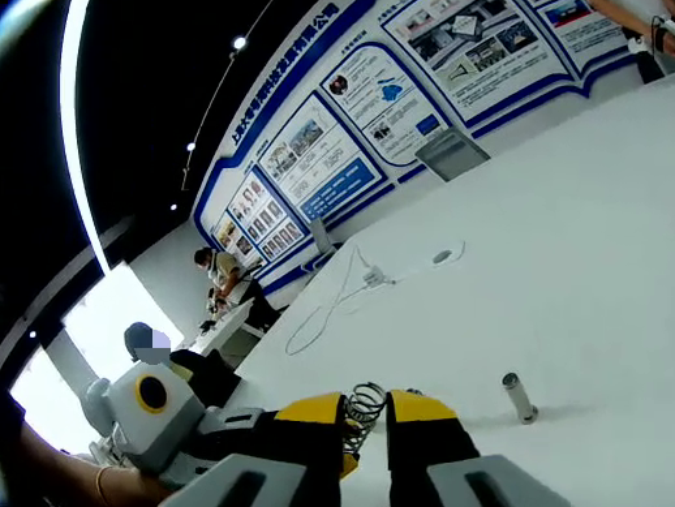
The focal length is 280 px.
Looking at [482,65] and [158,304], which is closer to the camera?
[482,65]

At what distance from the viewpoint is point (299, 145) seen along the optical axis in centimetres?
262.8

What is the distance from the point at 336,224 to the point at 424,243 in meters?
2.413

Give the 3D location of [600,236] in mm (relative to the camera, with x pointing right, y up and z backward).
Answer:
(315, 25, -217)

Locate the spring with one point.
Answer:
(365, 400)

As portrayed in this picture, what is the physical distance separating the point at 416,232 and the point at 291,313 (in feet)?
1.657

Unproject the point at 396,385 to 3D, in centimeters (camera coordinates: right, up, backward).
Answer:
(6.9, -15.9, -29.8)

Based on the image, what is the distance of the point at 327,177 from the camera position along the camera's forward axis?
2706 millimetres

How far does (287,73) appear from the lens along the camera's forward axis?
2.188 metres

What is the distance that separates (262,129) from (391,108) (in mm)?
1473

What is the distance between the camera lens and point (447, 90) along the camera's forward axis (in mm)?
1667

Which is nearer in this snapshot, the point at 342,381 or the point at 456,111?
the point at 342,381

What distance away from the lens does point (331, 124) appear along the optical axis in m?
2.319

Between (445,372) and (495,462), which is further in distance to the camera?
(445,372)

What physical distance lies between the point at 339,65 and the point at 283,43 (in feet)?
2.190

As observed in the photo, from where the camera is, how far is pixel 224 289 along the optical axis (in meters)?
2.627

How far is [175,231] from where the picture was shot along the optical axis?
4.468 meters

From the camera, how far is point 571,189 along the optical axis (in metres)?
0.335
